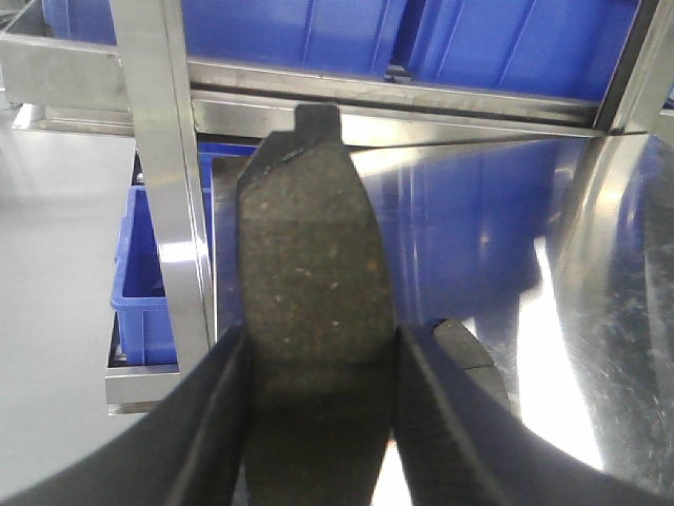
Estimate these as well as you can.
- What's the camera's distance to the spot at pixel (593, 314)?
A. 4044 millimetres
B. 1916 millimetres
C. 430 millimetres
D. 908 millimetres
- C.
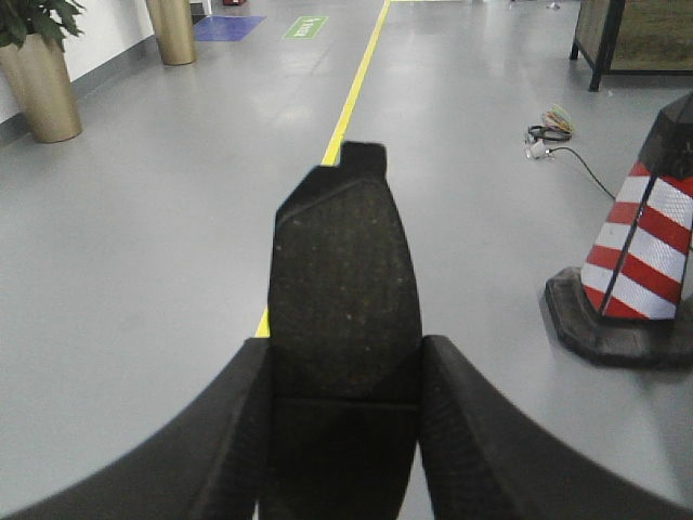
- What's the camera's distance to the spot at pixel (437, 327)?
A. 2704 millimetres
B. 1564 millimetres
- B.
